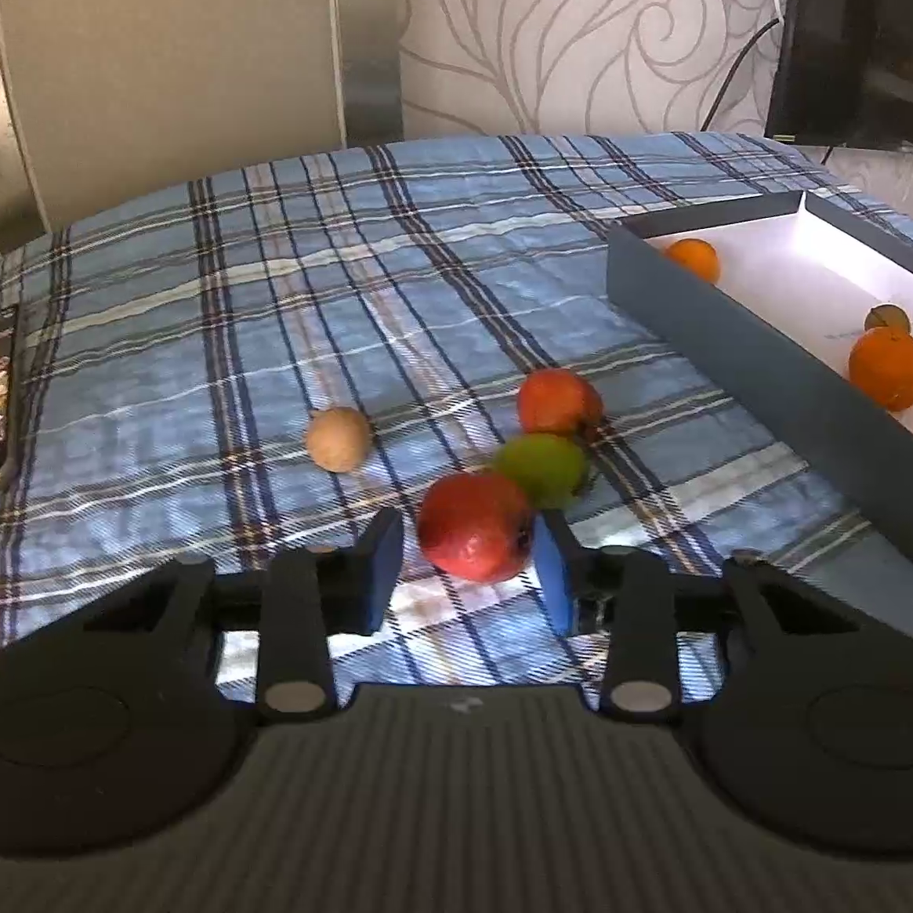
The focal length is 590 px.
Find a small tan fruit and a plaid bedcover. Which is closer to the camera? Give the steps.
Small tan fruit: at (337, 438), depth ≈ 20.0 cm
Plaid bedcover: at (331, 270), depth ≈ 31.9 cm
Compare the depths: 20.0 < 31.9
Closer to the camera: small tan fruit
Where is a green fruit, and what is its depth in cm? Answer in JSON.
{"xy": [545, 468], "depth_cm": 18.4}
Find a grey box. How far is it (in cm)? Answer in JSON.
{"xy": [744, 332], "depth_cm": 21.6}
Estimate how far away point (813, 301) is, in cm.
29.4
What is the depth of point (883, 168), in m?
0.857
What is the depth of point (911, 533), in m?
0.159
